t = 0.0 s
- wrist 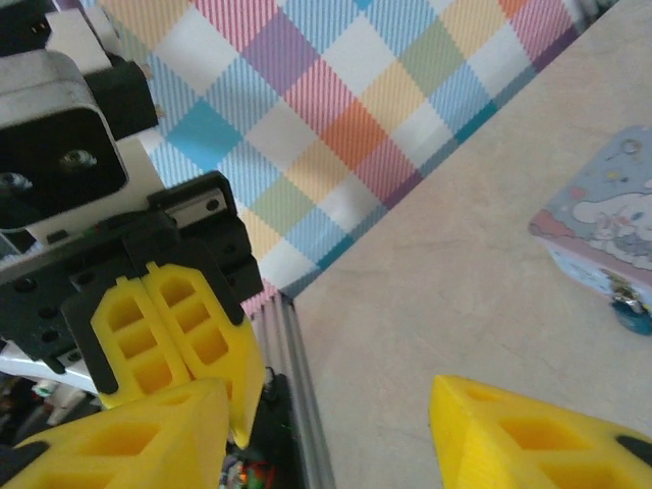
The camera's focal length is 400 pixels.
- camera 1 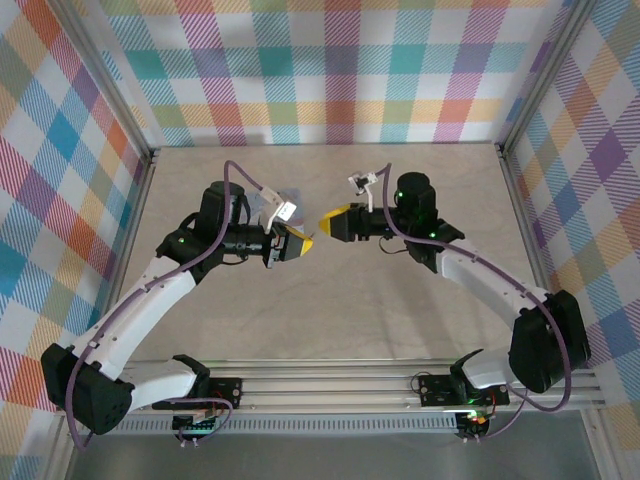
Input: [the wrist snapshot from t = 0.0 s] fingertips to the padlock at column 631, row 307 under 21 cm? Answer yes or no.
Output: No.
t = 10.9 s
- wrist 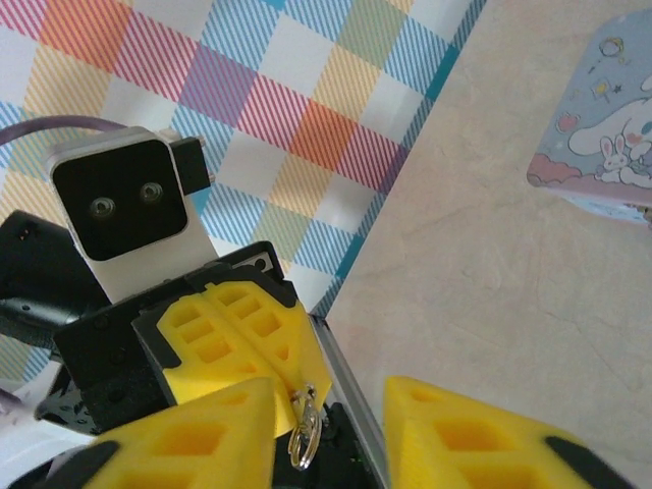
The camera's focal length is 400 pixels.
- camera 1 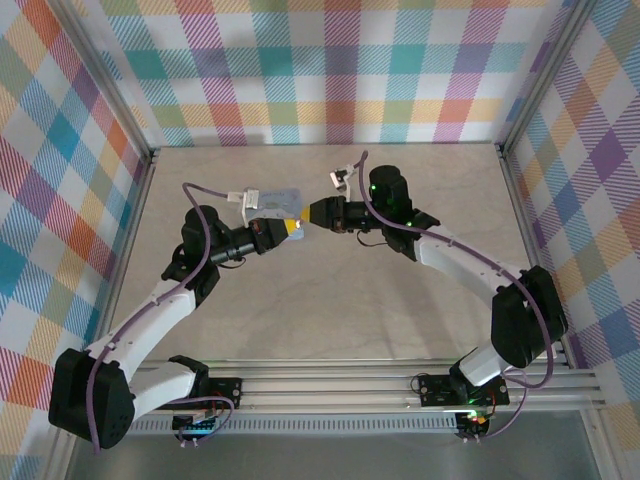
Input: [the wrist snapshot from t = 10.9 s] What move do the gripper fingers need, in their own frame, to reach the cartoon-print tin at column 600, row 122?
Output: Right: 18.5 cm / up: 2.9 cm / forward: 20.9 cm.
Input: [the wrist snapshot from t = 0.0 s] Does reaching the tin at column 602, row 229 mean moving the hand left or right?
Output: Right.
